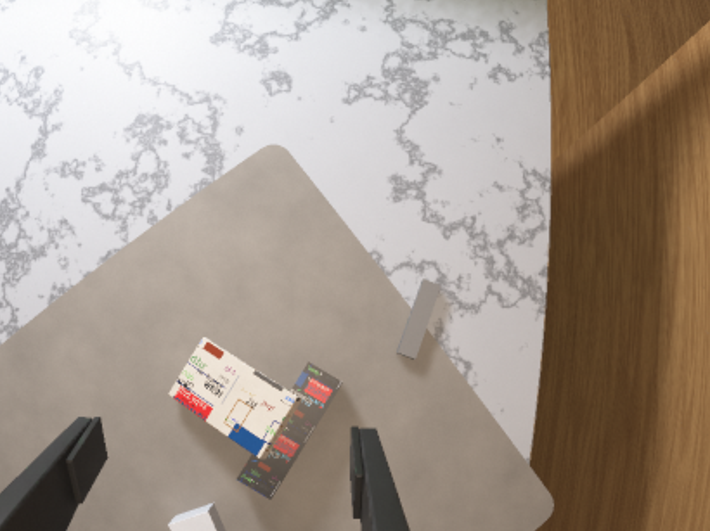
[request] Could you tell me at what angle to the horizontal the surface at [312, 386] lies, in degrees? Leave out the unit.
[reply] 0
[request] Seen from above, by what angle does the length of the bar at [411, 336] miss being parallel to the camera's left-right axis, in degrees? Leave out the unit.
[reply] 70
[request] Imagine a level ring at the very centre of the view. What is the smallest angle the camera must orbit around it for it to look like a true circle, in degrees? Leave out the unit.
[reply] 11
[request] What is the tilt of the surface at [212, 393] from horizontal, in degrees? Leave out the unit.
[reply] 18
